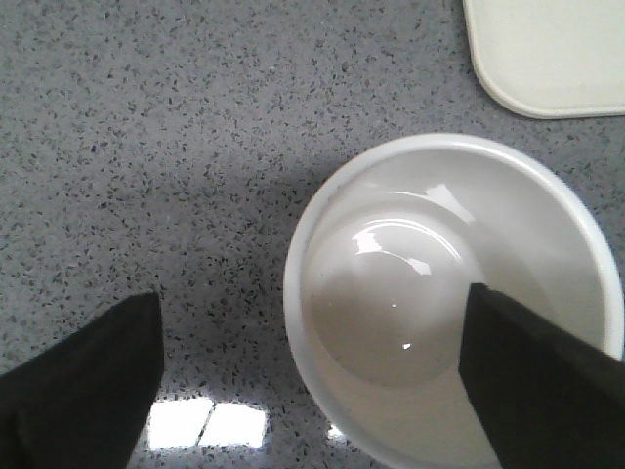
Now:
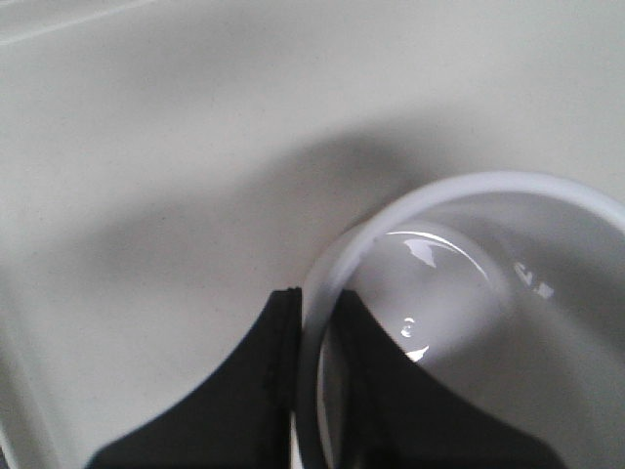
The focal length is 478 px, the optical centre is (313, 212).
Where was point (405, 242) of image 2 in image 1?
out of view
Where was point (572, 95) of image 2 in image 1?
out of view
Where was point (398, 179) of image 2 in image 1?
out of view
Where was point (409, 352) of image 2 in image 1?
out of view
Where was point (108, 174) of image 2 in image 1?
out of view
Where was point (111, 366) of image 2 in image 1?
out of view
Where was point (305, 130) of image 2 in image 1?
out of view
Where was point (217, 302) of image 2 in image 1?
out of view
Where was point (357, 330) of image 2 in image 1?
on the gripper
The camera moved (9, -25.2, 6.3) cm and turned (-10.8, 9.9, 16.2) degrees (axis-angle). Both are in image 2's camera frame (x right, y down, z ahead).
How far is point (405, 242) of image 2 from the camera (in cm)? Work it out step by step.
In image 1: out of view, so can't triangulate
Depth by eye ~ 17.6 cm
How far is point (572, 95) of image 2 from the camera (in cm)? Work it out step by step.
In image 1: out of view, so can't triangulate
Depth by eye ~ 20.4 cm
